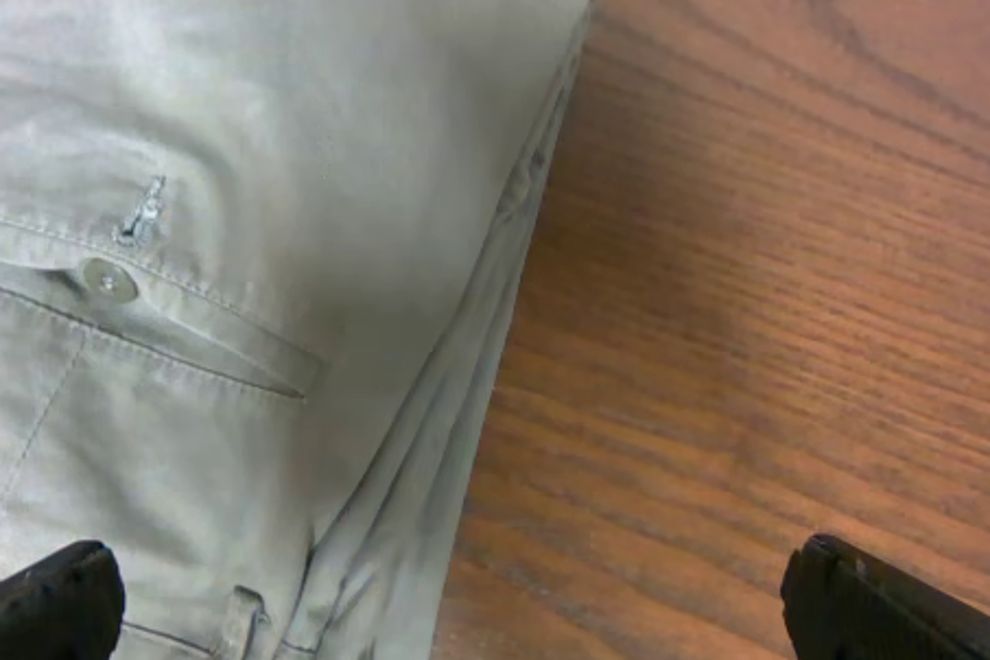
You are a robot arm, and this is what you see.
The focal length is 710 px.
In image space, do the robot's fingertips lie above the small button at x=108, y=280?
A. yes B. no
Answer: B.
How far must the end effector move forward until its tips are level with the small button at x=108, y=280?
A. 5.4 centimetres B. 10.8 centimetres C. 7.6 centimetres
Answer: B.
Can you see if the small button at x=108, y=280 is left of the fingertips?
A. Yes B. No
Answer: A.
